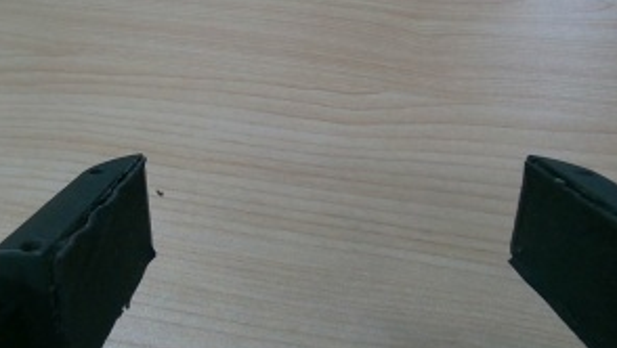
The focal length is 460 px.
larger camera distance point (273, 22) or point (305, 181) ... point (273, 22)
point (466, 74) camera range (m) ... 0.21
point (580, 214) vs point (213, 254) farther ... point (213, 254)
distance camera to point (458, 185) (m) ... 0.16
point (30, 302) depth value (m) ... 0.06
